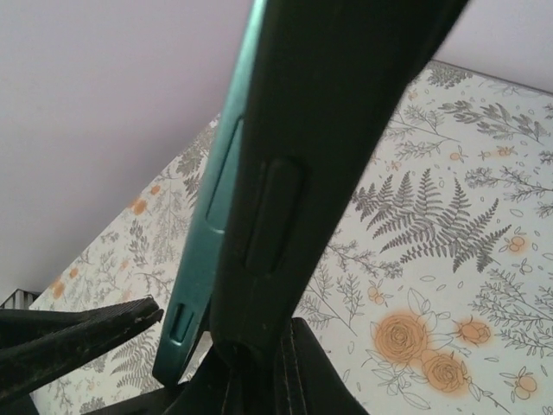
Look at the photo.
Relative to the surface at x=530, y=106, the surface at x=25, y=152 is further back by 20 cm.
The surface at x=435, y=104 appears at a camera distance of 43 cm.
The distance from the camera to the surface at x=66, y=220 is 66 cm.
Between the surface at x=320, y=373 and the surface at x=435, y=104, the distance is 42 cm.
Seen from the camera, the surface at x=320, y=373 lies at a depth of 6 cm.
